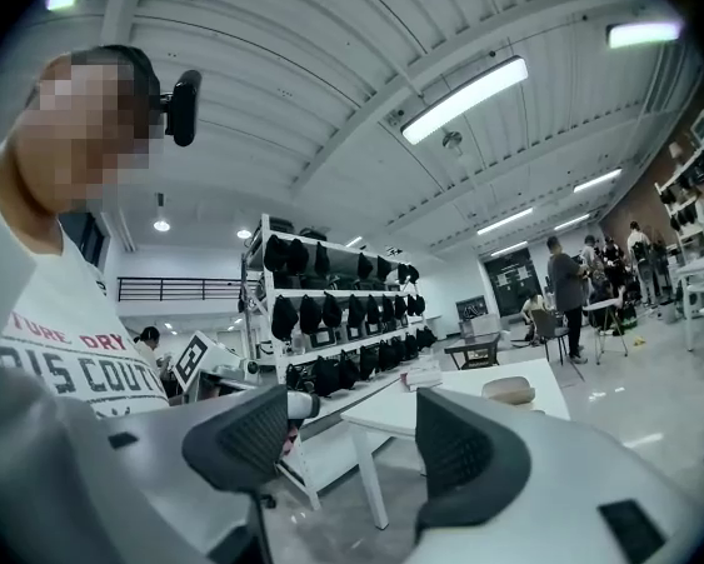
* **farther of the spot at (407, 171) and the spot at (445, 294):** the spot at (445, 294)
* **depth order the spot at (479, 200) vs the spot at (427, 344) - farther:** the spot at (479, 200)
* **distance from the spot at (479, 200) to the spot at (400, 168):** 2.0 m
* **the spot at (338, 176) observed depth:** 2.2 m
